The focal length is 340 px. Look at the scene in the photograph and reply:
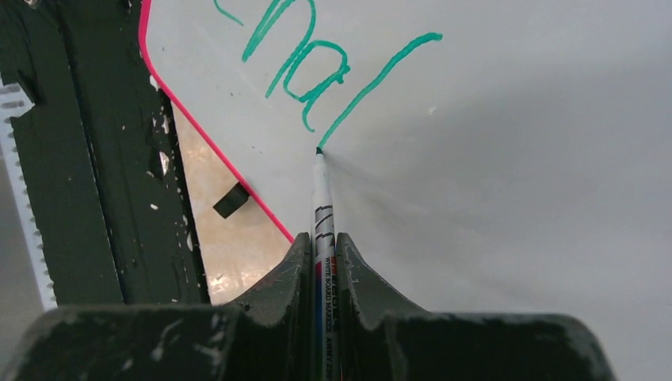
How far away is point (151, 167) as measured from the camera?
10.45 inches

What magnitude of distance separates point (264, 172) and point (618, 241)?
0.599ft

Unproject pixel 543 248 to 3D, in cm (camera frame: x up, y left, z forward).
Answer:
(-2.3, -8.6, 14.2)

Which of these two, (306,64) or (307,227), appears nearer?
(306,64)

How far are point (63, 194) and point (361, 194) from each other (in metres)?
0.238

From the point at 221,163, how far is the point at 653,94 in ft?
0.810

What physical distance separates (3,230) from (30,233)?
21mm

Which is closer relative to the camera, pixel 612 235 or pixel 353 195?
pixel 612 235

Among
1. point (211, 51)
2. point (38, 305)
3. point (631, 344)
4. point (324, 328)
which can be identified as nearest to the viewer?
point (324, 328)

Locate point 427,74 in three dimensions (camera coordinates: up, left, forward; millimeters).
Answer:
(45, -35, 130)

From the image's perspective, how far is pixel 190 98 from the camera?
22.4 centimetres

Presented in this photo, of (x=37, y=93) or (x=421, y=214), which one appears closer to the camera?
(x=421, y=214)

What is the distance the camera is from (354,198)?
18.9 centimetres

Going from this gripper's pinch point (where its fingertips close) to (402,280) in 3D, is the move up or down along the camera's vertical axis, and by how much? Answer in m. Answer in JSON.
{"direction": "down", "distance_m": 0.032}

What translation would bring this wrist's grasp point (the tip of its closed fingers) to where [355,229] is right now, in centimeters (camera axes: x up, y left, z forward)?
(-0.1, -1.5, 5.4)

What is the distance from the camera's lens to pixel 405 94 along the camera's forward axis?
0.139 m

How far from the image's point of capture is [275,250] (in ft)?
0.904

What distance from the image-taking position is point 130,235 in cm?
27.0

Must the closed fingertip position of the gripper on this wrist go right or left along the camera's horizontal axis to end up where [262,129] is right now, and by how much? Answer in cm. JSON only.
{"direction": "left", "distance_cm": 3.9}

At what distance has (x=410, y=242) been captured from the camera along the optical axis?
0.598 feet

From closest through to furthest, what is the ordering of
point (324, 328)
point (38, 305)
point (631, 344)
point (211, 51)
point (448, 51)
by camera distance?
1. point (324, 328)
2. point (448, 51)
3. point (631, 344)
4. point (211, 51)
5. point (38, 305)

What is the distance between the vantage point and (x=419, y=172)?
15.5 centimetres

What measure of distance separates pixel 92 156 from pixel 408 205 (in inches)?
9.60

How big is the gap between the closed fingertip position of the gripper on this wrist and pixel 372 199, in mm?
43

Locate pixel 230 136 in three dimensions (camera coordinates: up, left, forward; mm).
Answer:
(36, 69, 223)

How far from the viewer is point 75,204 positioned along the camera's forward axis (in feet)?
0.863

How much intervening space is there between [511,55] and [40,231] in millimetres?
336
